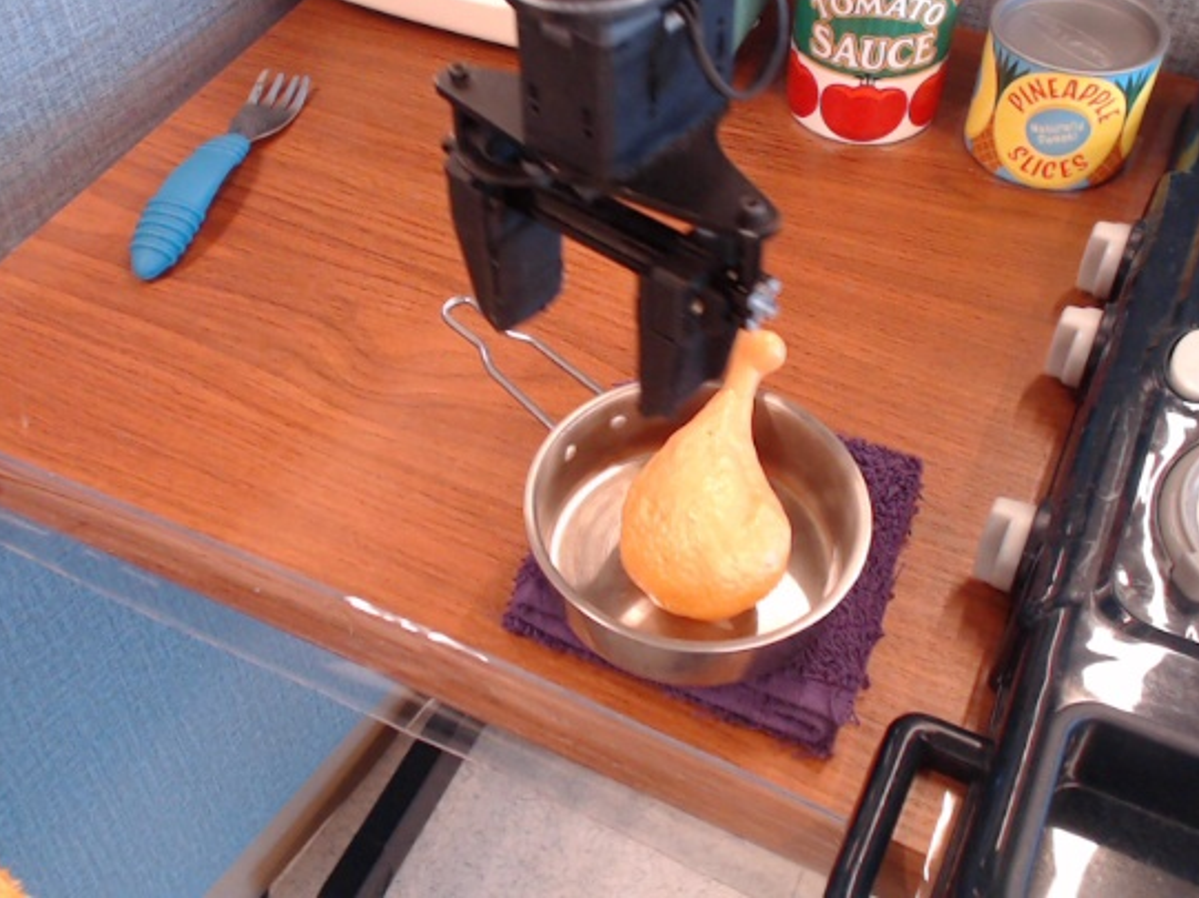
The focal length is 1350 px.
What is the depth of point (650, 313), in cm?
30.8
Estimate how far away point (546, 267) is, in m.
0.366
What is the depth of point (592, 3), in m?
0.268
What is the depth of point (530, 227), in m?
0.353
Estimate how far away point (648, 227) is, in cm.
31.6
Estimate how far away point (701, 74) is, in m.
0.307
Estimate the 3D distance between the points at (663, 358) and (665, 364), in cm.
0.2
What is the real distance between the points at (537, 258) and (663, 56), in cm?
8.3
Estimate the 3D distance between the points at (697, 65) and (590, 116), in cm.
3.1
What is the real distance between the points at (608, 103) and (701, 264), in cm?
4.1
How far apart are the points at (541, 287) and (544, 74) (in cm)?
8.5
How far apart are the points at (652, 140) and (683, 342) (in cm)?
4.6
